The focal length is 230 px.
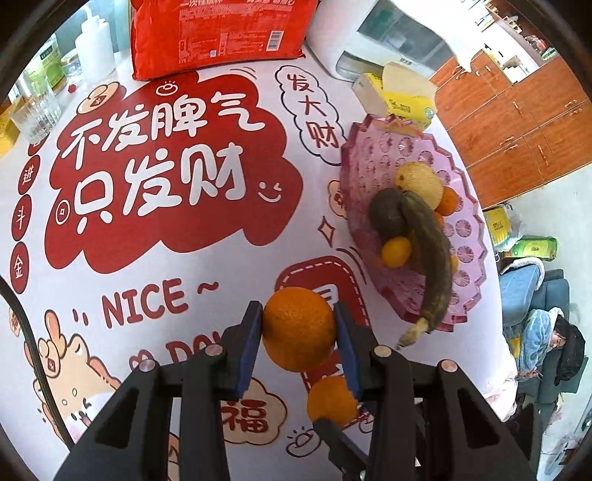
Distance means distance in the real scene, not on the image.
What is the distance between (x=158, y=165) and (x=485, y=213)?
1742 mm

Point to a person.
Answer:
[551, 347]

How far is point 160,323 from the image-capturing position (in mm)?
176

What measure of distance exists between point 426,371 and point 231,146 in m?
0.266

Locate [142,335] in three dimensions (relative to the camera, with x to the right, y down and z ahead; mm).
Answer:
(-142, 79, 167)

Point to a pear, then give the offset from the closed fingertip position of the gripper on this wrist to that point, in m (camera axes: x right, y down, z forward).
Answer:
[419,183], offset (0.151, -0.117, 0.106)

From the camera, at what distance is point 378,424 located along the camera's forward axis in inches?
1.89

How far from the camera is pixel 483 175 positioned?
119.1 cm

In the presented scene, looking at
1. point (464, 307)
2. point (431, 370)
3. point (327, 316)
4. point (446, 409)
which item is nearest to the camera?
point (446, 409)

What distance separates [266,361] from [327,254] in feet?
0.421

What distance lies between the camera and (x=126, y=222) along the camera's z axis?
182 mm

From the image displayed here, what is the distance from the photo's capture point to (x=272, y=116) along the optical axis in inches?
10.33

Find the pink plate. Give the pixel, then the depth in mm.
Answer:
(373, 155), 256 mm

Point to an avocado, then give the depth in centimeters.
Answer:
(386, 218), 22.2 centimeters

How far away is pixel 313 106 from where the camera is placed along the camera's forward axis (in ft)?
0.954

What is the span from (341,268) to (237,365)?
0.623 ft

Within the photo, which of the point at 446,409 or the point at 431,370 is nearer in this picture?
the point at 446,409

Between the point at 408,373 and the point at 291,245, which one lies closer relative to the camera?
the point at 408,373

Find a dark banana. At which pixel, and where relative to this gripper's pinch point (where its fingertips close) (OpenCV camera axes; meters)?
[431, 255], offset (0.133, -0.031, 0.063)

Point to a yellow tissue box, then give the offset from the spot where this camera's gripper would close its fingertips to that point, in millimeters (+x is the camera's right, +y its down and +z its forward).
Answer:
(395,96), offset (168, -292, 156)

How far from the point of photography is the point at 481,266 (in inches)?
9.91

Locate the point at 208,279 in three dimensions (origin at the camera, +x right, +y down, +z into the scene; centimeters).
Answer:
(-8.0, 2.6, 20.0)

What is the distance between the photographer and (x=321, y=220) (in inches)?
9.91
